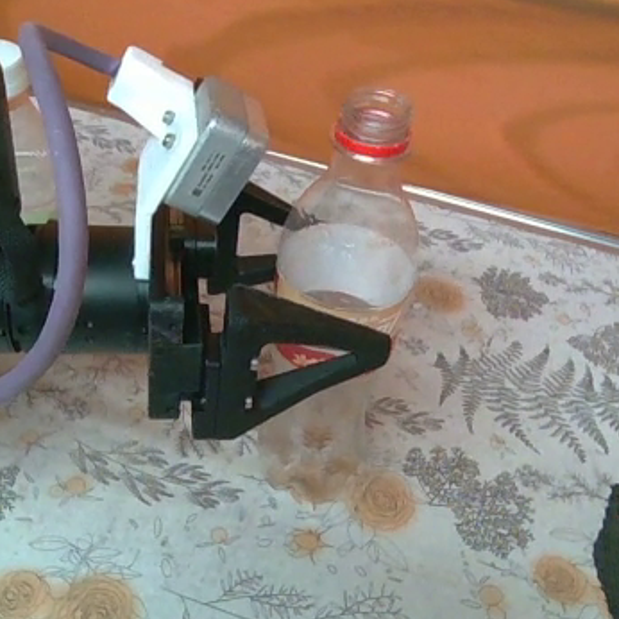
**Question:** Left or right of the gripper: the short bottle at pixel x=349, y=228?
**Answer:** Right.

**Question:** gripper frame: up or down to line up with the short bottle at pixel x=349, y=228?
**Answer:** Down.

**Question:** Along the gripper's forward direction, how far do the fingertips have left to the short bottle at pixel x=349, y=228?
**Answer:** 20.2 cm.

